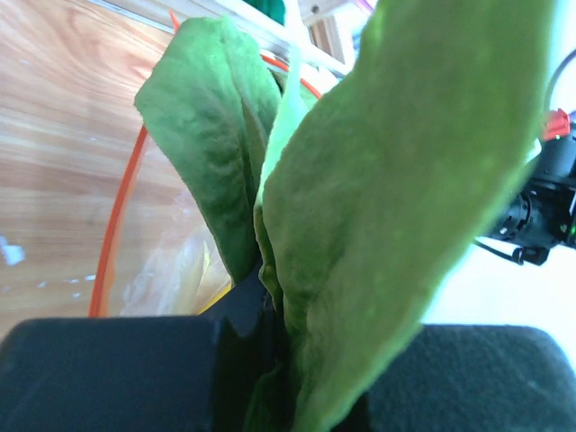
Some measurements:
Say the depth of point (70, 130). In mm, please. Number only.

201

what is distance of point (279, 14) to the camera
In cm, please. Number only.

33.5

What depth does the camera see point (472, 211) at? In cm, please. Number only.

4.3

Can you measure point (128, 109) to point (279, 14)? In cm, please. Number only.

18.4

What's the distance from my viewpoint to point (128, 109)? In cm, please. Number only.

23.7

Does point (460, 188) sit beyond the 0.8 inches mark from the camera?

yes

